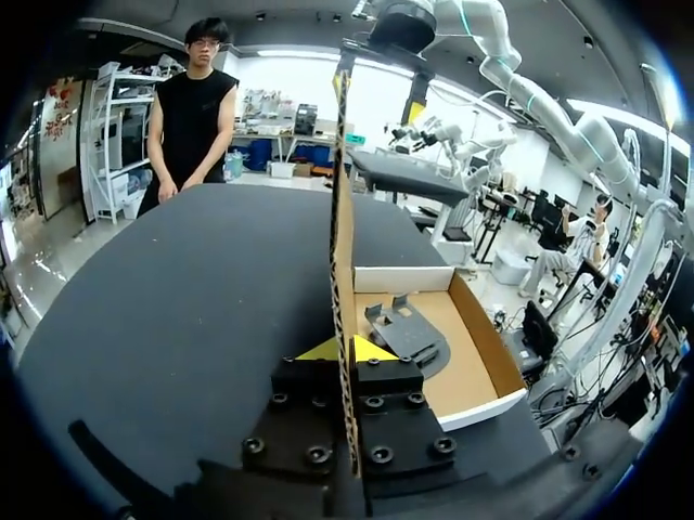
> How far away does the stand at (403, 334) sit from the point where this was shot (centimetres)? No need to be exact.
Roughly 22 centimetres from the viewpoint.
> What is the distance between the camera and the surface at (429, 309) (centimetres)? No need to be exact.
It's roughly 26 centimetres from the lens.
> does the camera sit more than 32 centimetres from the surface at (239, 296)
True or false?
False
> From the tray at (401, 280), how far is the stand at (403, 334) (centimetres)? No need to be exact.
About 8 centimetres.
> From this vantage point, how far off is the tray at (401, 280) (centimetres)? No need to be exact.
Roughly 28 centimetres from the viewpoint.
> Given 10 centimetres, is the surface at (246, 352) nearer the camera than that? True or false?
False
